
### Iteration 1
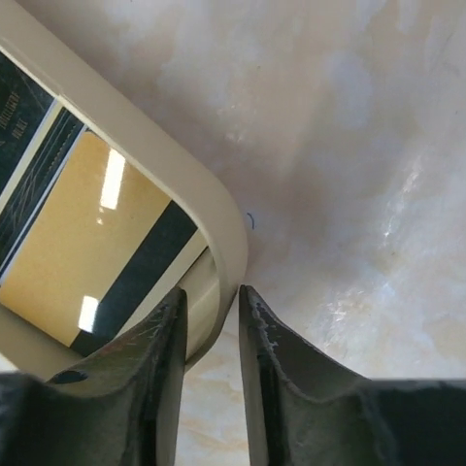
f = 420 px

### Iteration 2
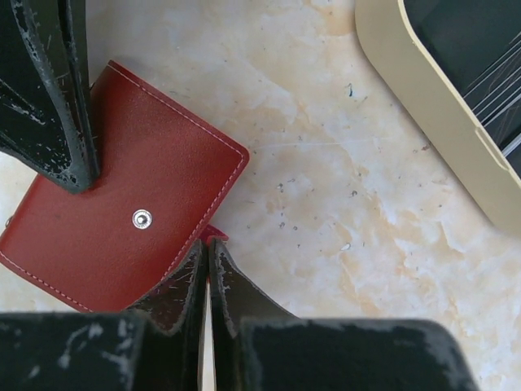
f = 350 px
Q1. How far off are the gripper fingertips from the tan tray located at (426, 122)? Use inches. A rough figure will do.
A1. approx. 5 inches

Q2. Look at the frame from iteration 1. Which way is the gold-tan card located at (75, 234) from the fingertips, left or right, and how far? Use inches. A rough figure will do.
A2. 2 inches to the left

